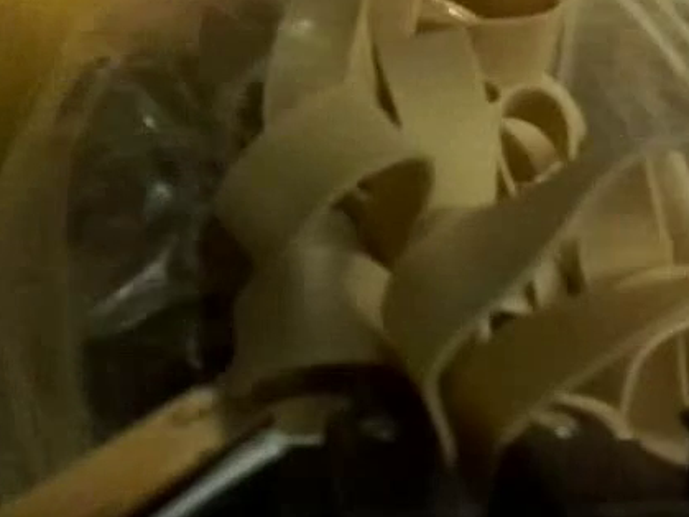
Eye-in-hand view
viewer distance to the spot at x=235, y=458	119 mm
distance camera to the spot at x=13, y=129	332 mm
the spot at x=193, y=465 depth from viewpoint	117 mm
